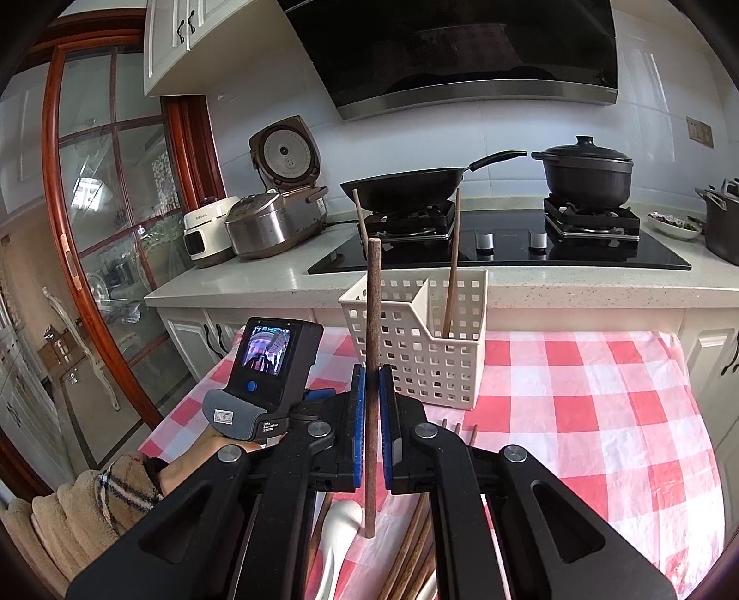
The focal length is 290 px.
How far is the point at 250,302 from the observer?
58.0cm

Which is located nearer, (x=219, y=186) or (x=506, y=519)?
(x=506, y=519)

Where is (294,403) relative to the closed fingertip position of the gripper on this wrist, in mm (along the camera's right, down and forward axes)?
(-67, 48, 99)

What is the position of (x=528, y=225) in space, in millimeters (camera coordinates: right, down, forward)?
(375, -190, 591)

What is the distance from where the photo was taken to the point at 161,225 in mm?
1153

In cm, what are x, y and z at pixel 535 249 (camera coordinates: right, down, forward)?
(30.0, -10.2, 45.3)

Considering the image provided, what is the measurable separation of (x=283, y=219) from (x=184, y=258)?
0.900 meters

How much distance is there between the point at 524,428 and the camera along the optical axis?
0.869 feet

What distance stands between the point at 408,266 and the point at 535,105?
2.411 ft

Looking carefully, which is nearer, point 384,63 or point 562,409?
point 562,409

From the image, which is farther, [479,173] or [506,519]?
[479,173]

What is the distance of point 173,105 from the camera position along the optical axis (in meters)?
0.884

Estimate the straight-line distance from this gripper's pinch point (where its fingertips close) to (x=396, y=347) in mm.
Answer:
179

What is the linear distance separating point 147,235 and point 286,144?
87.4cm

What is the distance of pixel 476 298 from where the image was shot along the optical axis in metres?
0.318

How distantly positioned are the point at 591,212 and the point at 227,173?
143.4cm

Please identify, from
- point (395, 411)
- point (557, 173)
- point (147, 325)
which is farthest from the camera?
point (147, 325)

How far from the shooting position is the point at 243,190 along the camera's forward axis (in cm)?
117.3

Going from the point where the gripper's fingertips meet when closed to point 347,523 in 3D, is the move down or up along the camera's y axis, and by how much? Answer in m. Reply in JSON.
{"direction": "down", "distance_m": 0.162}

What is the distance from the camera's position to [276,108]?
0.911 m

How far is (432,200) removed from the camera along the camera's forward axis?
593 millimetres

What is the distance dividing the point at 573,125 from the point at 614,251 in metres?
0.554

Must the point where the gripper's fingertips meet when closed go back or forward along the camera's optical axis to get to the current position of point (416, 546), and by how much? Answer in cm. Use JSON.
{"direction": "forward", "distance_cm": 4.8}

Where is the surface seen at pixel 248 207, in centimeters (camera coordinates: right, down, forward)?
(-35.2, -27.9, 73.2)

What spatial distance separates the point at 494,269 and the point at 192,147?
144.5cm

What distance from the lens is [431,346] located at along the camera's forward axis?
0.286 metres

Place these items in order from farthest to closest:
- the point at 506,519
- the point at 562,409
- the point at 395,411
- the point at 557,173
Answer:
1. the point at 557,173
2. the point at 562,409
3. the point at 395,411
4. the point at 506,519
